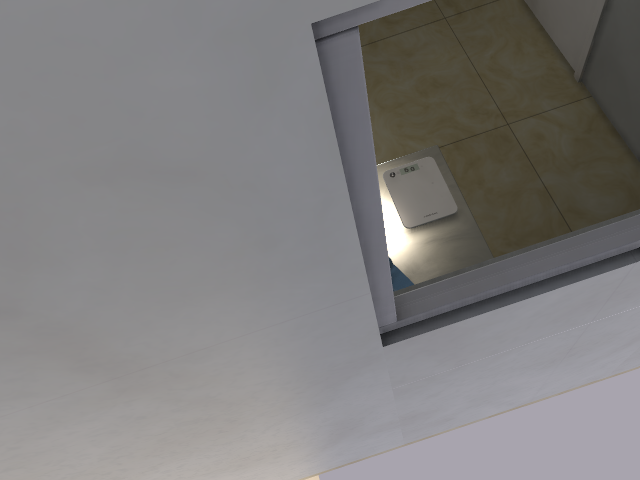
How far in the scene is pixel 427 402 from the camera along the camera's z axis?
5.395ft

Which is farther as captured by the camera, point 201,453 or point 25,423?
point 201,453

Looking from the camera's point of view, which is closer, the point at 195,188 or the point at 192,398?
the point at 195,188

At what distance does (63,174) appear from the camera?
46.5 cm

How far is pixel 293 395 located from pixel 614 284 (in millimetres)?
696

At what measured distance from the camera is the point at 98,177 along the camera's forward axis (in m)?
0.48

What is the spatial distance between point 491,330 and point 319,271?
1.971 feet

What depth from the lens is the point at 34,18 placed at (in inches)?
13.66

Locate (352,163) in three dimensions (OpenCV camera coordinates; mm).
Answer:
(34, -81, 606)

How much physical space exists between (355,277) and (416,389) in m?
0.78

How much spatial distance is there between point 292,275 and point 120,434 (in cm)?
59.4

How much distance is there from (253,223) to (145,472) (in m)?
1.05

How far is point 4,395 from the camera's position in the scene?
79.4cm

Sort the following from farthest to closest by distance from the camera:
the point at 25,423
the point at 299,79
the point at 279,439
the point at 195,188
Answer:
the point at 279,439 → the point at 25,423 → the point at 195,188 → the point at 299,79

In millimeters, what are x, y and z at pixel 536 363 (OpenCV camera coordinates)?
(607, 346, 1611)

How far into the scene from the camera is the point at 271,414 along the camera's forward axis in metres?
1.28

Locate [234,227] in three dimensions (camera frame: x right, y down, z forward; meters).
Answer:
(-0.089, -0.013, 0.601)

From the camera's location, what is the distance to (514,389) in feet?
6.10

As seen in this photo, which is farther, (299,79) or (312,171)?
(312,171)

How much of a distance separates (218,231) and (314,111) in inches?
7.15

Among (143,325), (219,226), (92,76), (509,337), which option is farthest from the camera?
(509,337)

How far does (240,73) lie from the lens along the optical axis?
428 millimetres

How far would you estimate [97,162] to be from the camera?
1.524 feet
